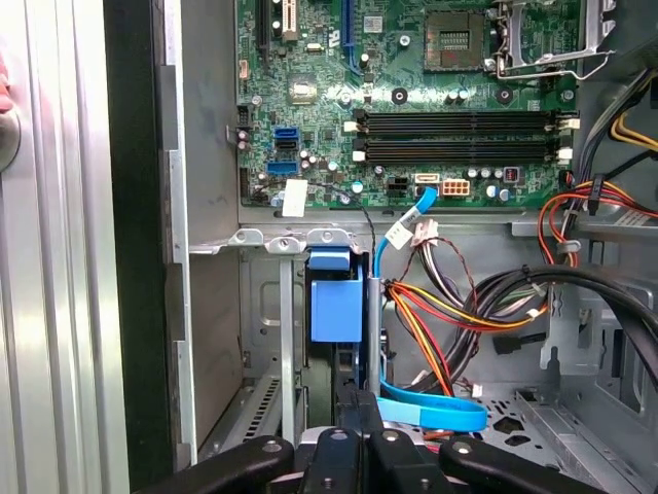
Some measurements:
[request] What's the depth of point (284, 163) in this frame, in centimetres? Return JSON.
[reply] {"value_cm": 29.9}
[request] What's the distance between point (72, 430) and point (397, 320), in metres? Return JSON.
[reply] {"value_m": 0.302}
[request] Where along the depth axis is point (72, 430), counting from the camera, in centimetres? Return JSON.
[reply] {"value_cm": 35.6}
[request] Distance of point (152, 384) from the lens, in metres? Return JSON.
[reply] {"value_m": 0.161}
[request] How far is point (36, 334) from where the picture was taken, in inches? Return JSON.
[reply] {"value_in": 13.7}
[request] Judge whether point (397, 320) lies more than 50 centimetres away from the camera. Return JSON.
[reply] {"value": false}
